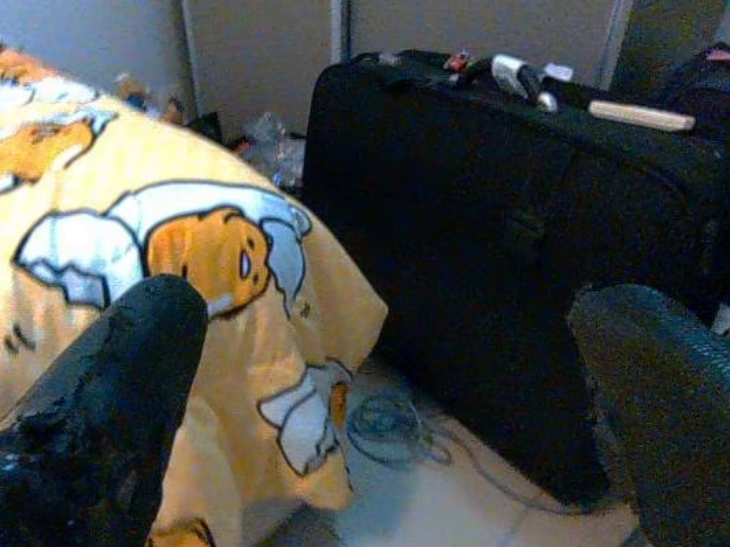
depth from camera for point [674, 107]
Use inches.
30.4 in

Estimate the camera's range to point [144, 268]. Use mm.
484 mm

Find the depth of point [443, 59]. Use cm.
94.5 cm

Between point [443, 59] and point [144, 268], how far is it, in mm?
674 mm

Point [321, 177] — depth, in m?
1.020 m

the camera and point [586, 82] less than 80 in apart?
yep

